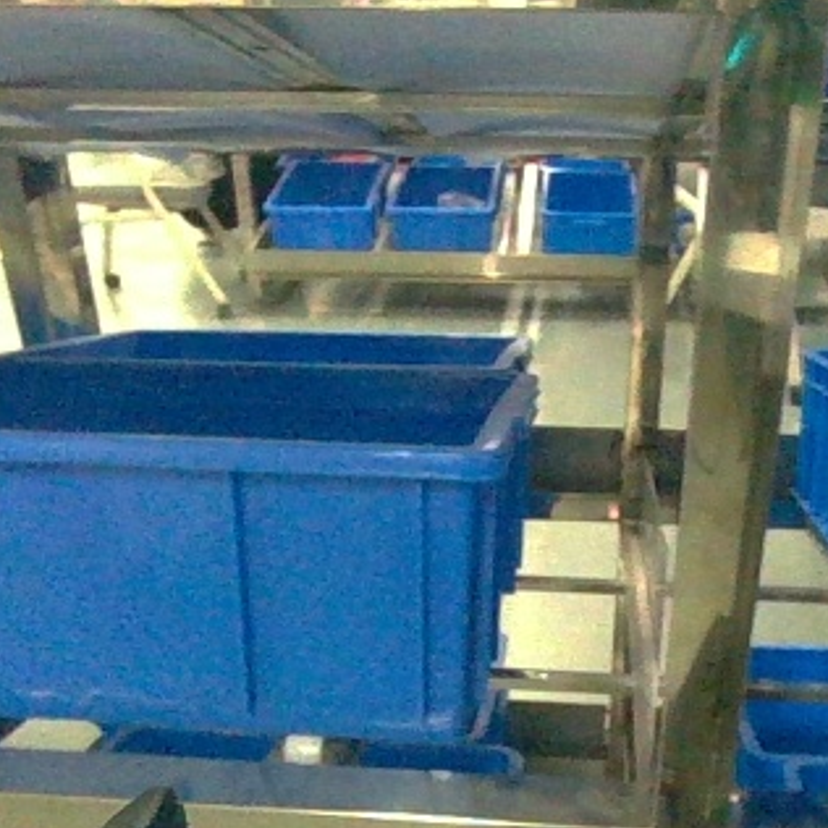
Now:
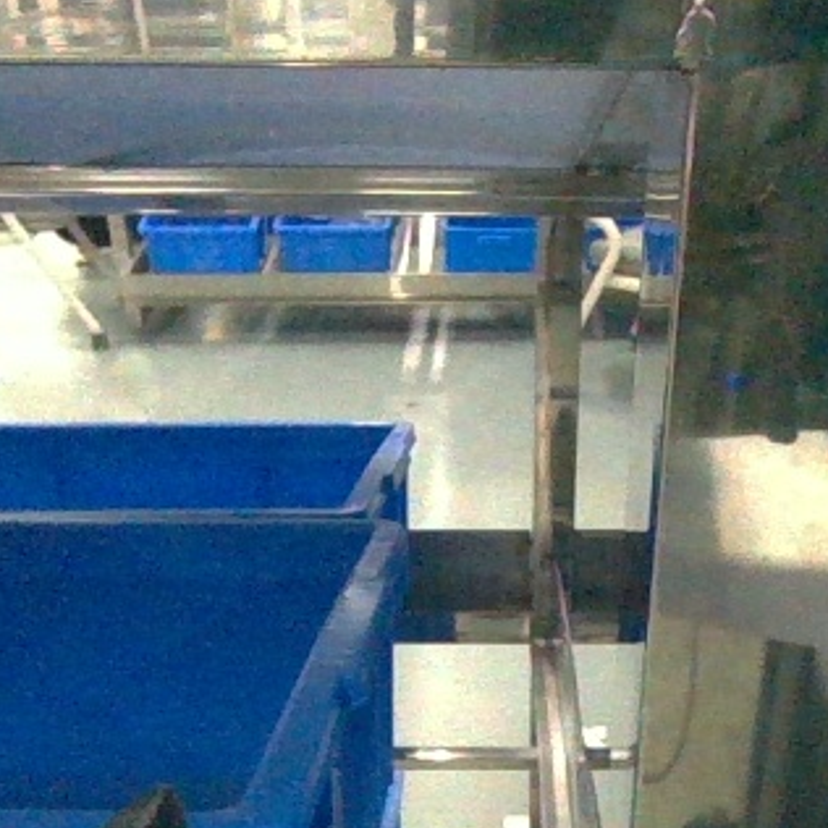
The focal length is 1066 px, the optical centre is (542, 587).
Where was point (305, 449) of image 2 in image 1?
[442, 353]
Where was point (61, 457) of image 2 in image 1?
[248, 357]
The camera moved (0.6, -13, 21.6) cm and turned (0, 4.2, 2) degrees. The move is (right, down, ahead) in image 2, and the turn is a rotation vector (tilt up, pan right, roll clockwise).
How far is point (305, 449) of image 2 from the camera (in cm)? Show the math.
In image 1: (442, 353)
Lens distortion: small
Without the rotation = (442, 353) rotated by (0, -4.2, -2) degrees = (354, 356)
Shift in y = 356 - 449 = -93 px
Pixels from centre = 356 - 587 = -231 px
Depth = (focal length * move down - pixels from centre * move ahead) / shift = (1066 * (-13) - (-231) * 21.6) / (-93) = (-13858 - (-4989.6)) / (-93) = -8868.4 / (-93) = 95.4 cm
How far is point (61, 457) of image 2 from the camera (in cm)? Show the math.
In image 1: (248, 357)
Lens distortion: small
Without the rotation = (248, 357) rotated by (0, -4.2, -2) degrees = (154, 364)
Shift in x = 154 - 61 = 93 px
Pixels from centre = 154 - 542 = -388 px
Depth = (focal length * move right - pixels from centre * move ahead) / shift = (1066 * 0.6 - (-388) * 21.6) / 93 = (639.6 - (-8380.8)) / 93 = 9020.4 / 93 = 97.0 cm
